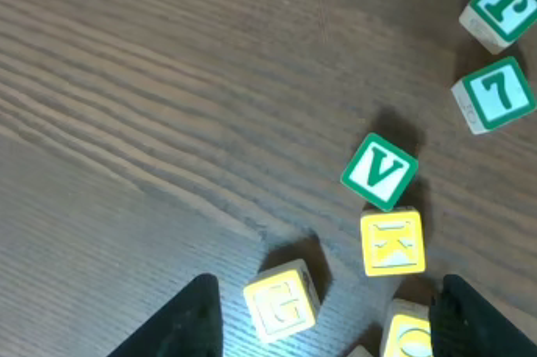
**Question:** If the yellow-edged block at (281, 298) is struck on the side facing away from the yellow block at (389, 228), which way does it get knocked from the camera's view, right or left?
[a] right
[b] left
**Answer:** [a]

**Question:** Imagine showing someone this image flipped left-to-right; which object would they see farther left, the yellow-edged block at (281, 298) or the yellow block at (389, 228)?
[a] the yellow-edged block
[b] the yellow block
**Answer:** [b]

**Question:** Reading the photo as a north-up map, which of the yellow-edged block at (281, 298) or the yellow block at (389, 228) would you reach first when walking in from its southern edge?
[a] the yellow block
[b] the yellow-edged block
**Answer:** [b]

